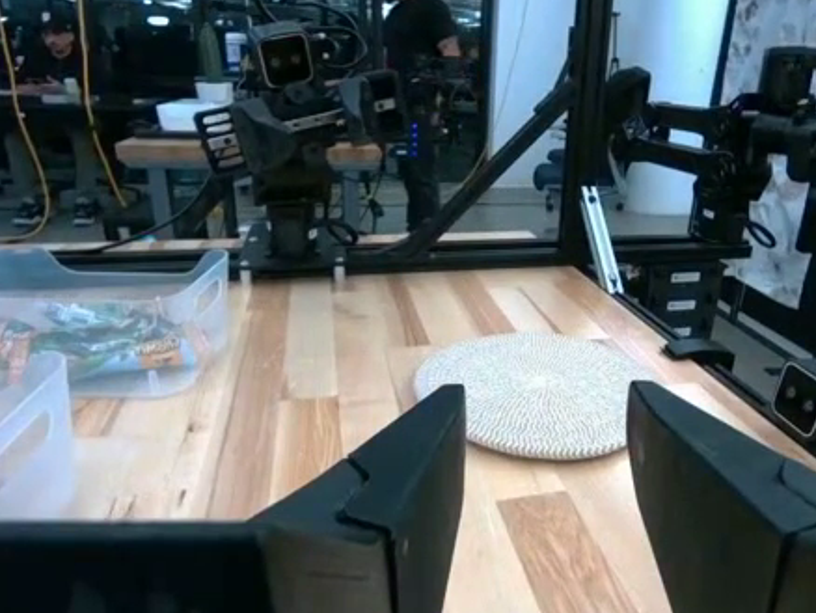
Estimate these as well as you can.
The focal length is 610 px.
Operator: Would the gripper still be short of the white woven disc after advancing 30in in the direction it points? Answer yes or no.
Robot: No.
